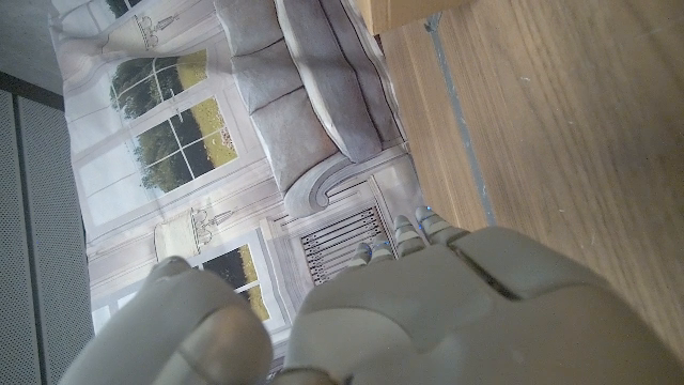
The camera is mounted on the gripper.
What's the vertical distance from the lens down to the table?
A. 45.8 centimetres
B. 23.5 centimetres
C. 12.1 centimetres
C. 12.1 centimetres
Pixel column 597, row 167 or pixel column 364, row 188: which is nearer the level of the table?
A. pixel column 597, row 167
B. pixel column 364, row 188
A. pixel column 597, row 167
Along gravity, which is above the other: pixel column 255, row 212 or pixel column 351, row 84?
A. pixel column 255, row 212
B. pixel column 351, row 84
A. pixel column 255, row 212
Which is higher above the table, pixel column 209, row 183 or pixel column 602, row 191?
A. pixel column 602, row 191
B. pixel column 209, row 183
B. pixel column 209, row 183
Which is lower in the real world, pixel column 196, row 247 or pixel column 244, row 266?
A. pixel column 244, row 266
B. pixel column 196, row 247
A. pixel column 244, row 266
